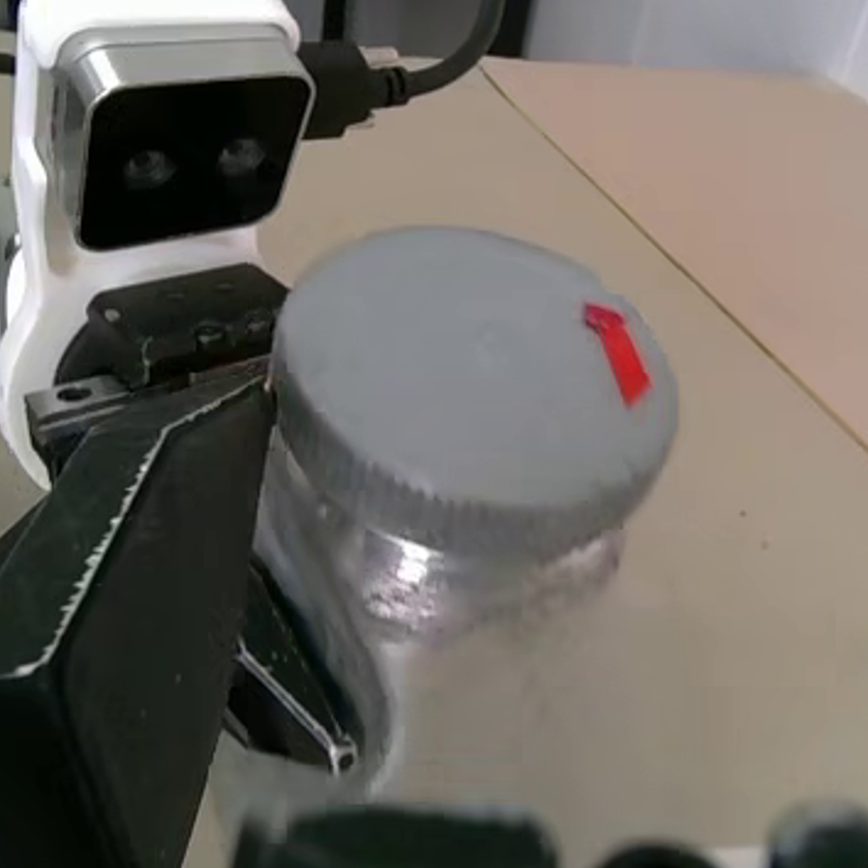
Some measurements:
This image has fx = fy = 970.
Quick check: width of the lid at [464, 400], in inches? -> Close to 1.8 inches.
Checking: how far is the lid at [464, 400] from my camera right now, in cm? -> About 10.3 centimetres from the camera.
